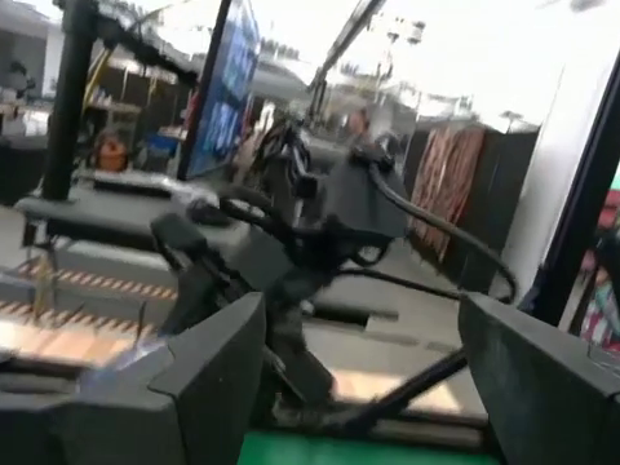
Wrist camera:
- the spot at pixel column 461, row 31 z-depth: 4.6 m
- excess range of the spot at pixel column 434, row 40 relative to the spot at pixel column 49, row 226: 3.9 m
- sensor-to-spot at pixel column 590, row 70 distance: 3.4 m
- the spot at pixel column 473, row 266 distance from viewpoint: 4.0 m
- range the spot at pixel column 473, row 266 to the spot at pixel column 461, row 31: 2.6 m
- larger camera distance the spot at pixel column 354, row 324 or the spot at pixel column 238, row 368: the spot at pixel column 354, row 324
